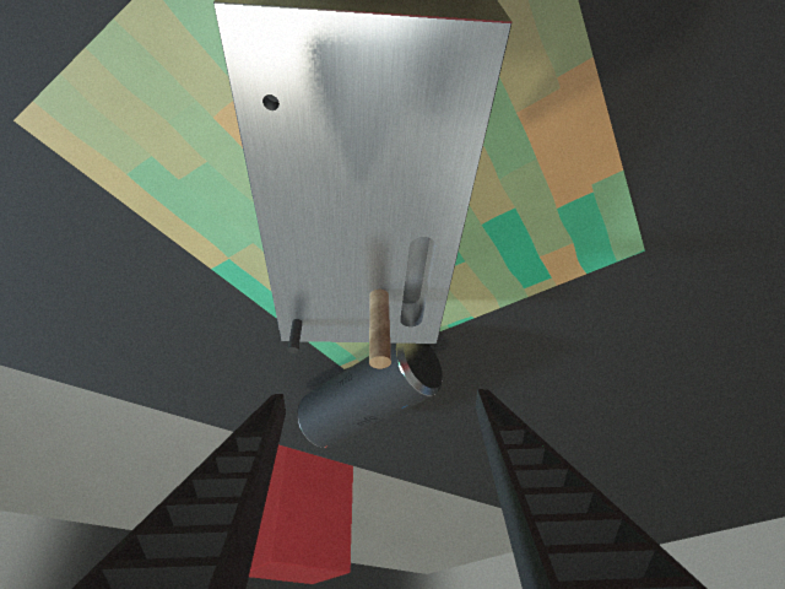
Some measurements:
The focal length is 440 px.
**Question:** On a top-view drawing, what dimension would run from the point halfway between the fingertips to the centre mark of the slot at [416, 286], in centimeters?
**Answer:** 6.0 centimeters.

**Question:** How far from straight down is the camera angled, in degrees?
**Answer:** 47°.

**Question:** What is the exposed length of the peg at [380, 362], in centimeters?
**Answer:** 4.8 centimeters.

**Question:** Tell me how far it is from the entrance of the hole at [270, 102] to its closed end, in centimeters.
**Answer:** 0.9 centimeters.

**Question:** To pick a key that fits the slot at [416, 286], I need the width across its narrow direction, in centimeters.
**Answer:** 1.4 centimeters.

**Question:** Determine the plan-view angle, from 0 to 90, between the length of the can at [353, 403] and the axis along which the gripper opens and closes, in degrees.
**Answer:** 45°.

